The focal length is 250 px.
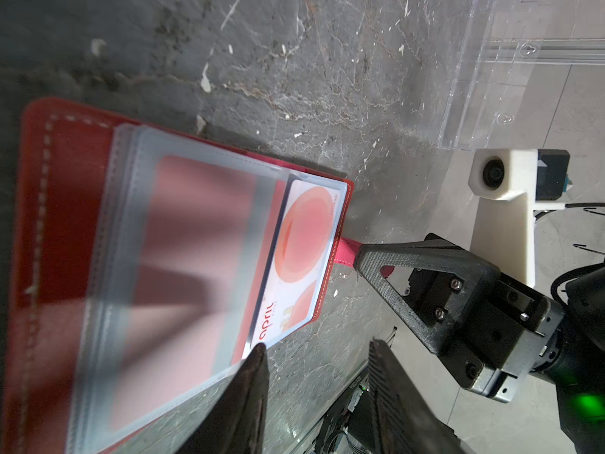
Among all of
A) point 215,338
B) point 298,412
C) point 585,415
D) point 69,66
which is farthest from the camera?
point 298,412

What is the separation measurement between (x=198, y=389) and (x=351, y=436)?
1.379ft

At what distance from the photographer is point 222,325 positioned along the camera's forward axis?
114mm

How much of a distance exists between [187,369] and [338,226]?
11.3cm

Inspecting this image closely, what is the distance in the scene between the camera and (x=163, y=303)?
0.288 feet

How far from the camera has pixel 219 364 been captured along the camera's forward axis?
121mm

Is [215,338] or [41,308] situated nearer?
[41,308]

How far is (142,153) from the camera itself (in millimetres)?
69

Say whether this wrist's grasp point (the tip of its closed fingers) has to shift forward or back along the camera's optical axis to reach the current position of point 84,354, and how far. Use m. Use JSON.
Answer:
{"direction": "back", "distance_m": 0.020}

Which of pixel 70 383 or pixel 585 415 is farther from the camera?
pixel 585 415

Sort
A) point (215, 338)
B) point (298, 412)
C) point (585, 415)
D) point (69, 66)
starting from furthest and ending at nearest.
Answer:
point (298, 412), point (585, 415), point (215, 338), point (69, 66)

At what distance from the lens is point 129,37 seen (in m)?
0.067

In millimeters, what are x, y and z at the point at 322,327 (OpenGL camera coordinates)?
(19, -86, -238)

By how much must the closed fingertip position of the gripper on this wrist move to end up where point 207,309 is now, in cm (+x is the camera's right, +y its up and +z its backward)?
(-4.3, 1.7, -0.7)

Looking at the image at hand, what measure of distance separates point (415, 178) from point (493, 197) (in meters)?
0.208

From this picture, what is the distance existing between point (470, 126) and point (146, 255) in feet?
1.630

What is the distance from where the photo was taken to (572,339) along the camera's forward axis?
0.171 m

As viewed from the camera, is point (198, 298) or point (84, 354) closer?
point (84, 354)

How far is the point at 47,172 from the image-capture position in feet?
0.193

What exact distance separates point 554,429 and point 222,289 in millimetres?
773

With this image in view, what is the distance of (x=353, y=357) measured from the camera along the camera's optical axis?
0.377m

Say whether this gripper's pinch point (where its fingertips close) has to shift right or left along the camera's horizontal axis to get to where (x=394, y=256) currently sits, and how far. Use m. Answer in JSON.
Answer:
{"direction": "right", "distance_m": 0.053}

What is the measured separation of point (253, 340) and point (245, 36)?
5.03 inches

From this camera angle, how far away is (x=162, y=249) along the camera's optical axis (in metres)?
0.081

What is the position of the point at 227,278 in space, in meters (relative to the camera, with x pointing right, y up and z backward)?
(-0.030, -0.019, -0.107)

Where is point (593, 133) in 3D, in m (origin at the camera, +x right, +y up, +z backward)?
(0.646, 0.193, -0.506)

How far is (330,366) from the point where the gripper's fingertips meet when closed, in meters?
0.227
